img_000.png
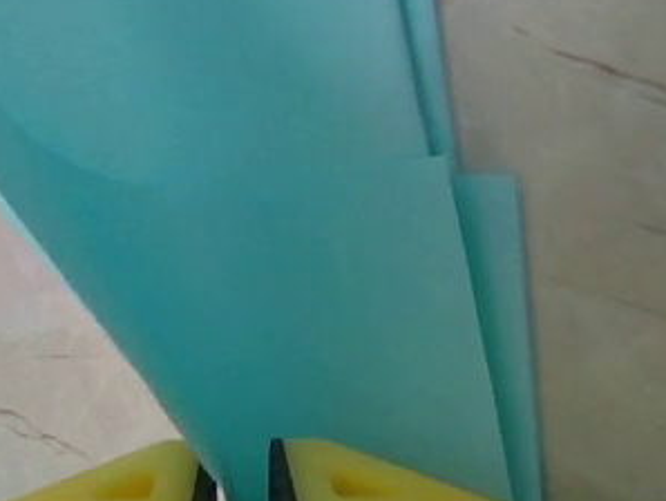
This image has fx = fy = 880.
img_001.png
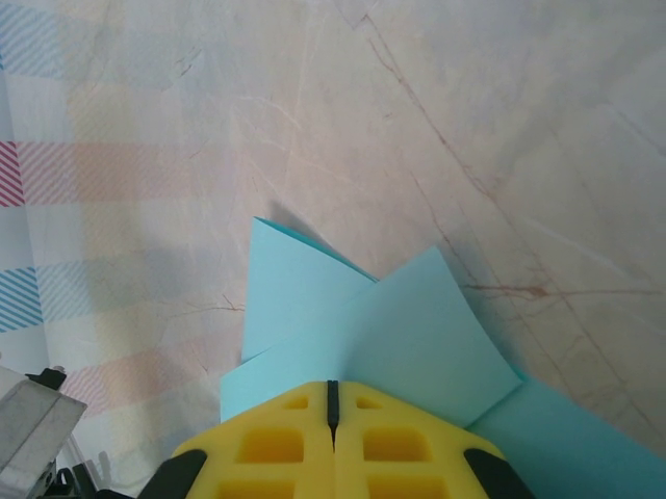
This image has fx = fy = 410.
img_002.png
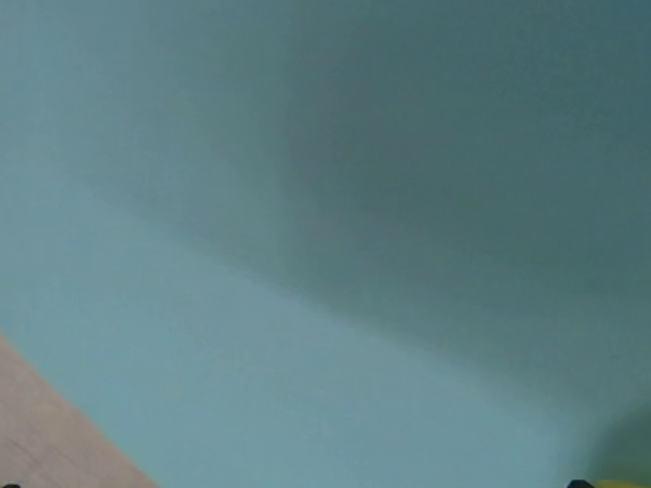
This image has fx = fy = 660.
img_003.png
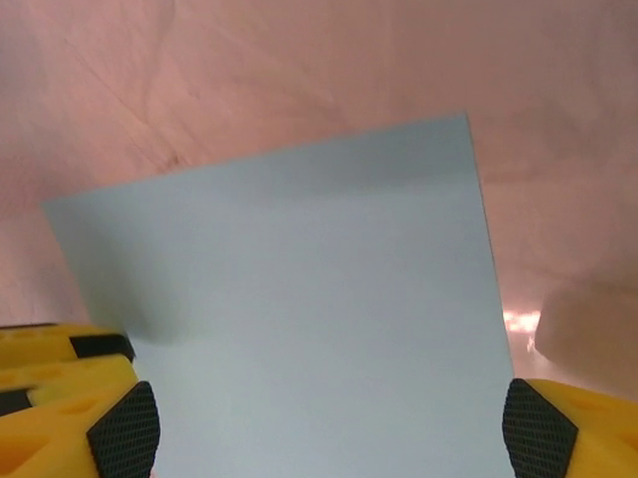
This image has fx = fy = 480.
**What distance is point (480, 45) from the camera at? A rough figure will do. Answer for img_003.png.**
8 centimetres

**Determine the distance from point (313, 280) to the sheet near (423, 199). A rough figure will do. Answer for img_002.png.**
3 centimetres

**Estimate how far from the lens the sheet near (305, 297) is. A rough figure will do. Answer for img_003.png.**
14 centimetres

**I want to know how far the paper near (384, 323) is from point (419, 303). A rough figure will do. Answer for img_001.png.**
1 centimetre

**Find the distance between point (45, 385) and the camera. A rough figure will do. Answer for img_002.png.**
18 centimetres

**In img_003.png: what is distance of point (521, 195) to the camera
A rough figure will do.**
9 centimetres

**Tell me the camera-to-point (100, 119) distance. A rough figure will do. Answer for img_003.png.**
16 centimetres

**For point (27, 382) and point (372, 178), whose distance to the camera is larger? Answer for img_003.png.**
point (27, 382)

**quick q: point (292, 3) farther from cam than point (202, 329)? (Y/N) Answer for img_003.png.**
N

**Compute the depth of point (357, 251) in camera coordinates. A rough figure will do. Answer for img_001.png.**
9 centimetres

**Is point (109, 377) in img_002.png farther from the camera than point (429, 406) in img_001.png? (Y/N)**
Y

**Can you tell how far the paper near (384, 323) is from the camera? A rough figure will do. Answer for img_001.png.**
8 centimetres

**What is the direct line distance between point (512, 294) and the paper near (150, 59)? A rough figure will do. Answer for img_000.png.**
5 centimetres

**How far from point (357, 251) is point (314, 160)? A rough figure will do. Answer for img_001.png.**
2 centimetres

